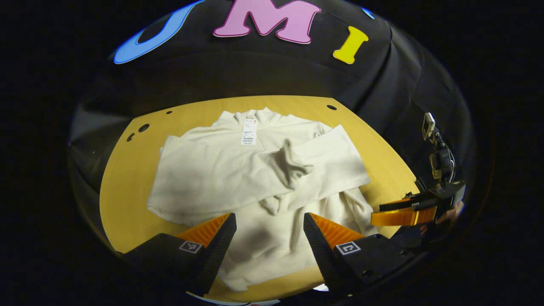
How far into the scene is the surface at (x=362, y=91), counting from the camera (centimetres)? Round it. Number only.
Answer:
65
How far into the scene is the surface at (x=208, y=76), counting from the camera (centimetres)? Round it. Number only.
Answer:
39
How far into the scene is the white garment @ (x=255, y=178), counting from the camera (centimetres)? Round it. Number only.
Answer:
25
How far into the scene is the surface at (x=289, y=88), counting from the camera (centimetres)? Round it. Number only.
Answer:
58
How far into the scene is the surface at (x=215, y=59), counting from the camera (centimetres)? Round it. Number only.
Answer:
33
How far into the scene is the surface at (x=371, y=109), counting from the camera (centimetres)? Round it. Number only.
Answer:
70
